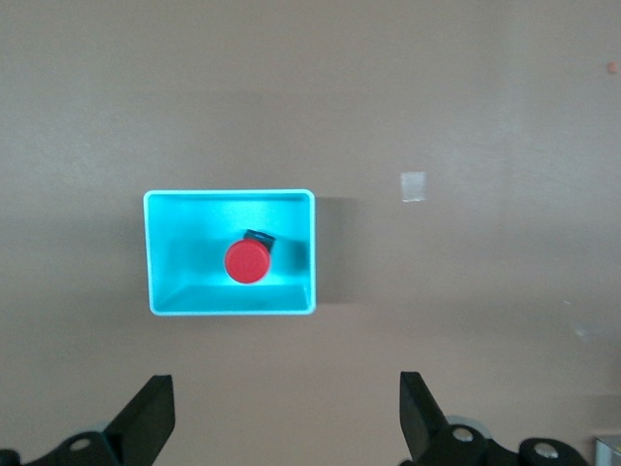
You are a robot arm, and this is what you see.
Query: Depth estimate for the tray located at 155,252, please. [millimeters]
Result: 337 millimeters
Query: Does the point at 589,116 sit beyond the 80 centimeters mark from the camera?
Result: no
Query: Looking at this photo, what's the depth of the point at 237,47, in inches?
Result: 14.8 inches
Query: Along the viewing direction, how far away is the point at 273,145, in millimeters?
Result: 387 millimeters
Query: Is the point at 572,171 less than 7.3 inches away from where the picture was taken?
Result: no
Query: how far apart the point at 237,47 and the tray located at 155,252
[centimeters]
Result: 21.2 centimeters
